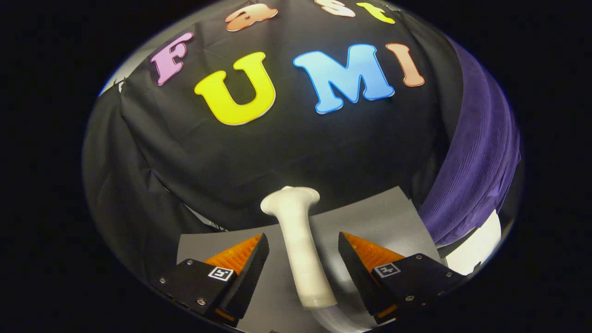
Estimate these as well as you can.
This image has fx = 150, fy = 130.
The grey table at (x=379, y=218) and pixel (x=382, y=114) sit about 58.2 cm from each other.
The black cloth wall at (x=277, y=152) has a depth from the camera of 66.2 cm.
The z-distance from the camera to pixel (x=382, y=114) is 56.2 cm.
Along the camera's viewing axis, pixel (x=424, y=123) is 58.3 cm out.
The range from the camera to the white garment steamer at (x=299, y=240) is 16.8 cm.
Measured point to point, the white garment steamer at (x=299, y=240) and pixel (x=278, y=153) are 54.0 cm apart.
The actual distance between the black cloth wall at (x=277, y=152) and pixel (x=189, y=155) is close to 40.5 cm.
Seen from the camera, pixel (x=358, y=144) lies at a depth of 65.5 cm.
